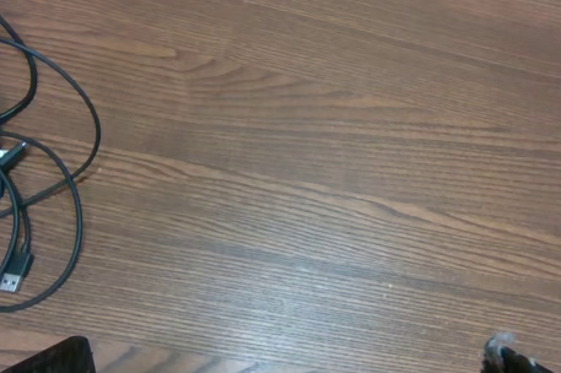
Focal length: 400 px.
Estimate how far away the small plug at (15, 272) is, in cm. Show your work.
Physical span ~ 3.1 cm
Edge pixels: (7, 291), (26, 251)
Apparent span = sqrt((26 - 7)**2 + (291 - 251)**2) = 44 px
Distance = focal length * physical span / apparent span = 400 * 3.1 / 44 = 28.2 cm
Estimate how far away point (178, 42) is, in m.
0.404
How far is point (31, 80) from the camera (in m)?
0.355
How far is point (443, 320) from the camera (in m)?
0.356
